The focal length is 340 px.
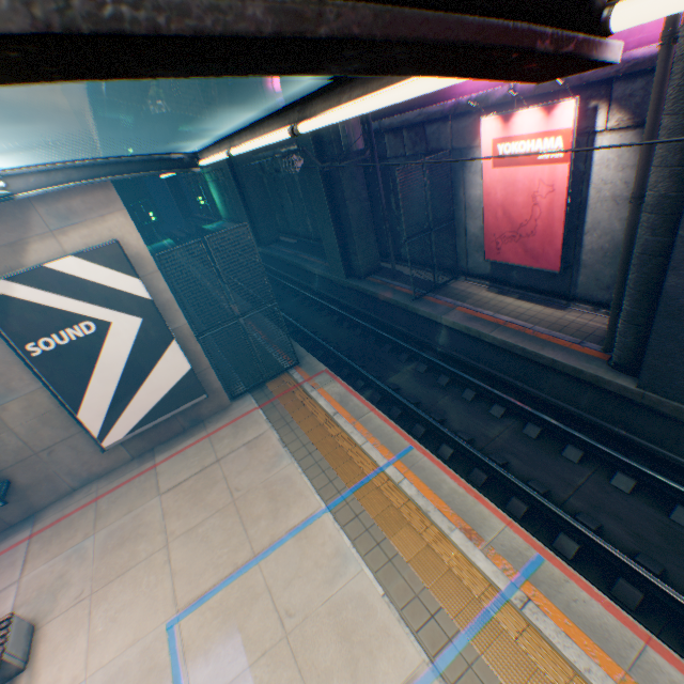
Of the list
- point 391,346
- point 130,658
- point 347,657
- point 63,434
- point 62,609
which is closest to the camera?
point 347,657

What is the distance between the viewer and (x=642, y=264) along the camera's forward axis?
22.6 feet

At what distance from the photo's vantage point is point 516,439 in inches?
344

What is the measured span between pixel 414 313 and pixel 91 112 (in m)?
51.3

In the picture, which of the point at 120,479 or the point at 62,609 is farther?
the point at 120,479

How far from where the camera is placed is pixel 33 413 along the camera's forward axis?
811 centimetres

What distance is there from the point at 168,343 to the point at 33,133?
4.74 meters

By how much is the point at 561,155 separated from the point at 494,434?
7.35 m

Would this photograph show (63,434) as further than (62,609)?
Yes

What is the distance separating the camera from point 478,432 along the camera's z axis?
9.23 metres

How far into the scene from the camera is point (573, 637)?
15.1ft

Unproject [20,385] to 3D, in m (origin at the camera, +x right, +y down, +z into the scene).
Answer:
(-7.33, 0.99, 7.80)

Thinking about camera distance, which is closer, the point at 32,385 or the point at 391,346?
the point at 32,385

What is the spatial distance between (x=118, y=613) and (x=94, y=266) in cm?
665

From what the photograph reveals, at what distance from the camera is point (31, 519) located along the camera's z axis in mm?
8695

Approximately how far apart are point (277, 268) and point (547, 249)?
62.3 feet

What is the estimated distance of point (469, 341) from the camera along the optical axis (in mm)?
11602

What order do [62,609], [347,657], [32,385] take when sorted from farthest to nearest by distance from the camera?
[32,385]
[62,609]
[347,657]

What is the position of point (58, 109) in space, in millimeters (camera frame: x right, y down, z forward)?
(-5506, -4511, 6637)

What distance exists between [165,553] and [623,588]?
8476 mm

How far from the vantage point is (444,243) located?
14.4 m

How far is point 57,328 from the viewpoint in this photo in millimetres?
7098

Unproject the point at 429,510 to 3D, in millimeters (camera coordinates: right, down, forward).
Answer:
(1656, 3201, 6504)
